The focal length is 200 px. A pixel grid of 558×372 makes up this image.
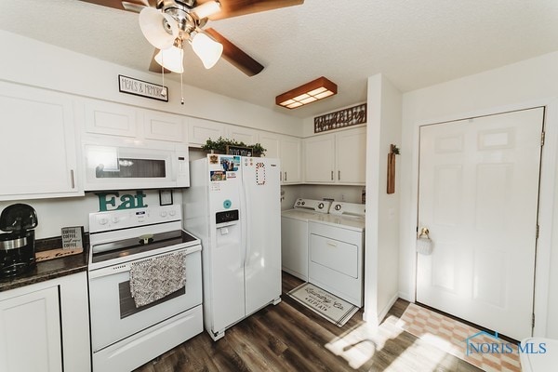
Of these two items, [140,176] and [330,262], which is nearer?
[140,176]

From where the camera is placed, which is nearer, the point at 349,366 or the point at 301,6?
the point at 301,6

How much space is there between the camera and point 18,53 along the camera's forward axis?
4.46 feet

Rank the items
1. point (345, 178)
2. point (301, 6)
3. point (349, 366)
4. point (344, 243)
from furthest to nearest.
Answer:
point (345, 178) > point (344, 243) > point (349, 366) > point (301, 6)

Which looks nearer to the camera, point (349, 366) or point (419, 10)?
point (419, 10)

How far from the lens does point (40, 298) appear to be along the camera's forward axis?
4.09ft

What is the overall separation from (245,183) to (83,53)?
1.61 meters

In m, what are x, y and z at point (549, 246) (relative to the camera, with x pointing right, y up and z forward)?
(2.18, -0.49, 1.63)

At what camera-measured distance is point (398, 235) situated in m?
2.39

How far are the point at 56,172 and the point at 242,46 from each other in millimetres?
1671

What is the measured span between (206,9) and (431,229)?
2.69 metres

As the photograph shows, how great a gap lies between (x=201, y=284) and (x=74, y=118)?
1.71 meters

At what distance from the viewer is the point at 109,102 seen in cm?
171

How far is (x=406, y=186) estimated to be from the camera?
2.35 metres

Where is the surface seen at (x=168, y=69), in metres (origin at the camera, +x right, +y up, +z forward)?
(-0.63, 0.66, 1.15)

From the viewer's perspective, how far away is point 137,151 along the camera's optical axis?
179cm

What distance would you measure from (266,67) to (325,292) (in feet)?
8.50

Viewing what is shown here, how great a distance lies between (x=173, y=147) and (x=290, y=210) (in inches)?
78.2

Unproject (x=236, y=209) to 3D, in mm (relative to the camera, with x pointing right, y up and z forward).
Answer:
(-401, -225, 1916)

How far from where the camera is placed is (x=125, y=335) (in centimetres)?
150

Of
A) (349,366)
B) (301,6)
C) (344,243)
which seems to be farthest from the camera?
(344,243)

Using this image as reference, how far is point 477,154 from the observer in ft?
6.31

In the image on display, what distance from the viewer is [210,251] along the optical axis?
178 centimetres
